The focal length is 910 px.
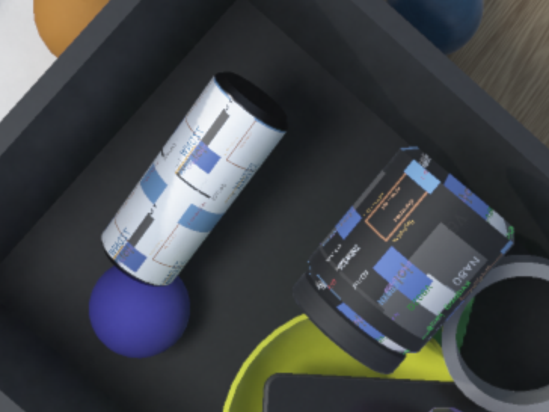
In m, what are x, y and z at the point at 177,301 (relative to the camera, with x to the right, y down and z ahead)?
(-0.063, 0.062, 0.590)

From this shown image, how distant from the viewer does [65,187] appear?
64.2cm

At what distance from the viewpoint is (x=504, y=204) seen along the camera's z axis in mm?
595

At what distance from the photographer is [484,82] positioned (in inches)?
25.97

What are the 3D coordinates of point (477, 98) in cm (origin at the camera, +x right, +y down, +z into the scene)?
(10.9, -5.7, 48.8)

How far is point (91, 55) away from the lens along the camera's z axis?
0.486 metres

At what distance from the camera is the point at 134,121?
65.2cm

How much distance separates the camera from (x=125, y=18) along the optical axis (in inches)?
19.32

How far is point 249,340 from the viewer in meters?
0.641

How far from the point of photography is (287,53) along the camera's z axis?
0.658 meters

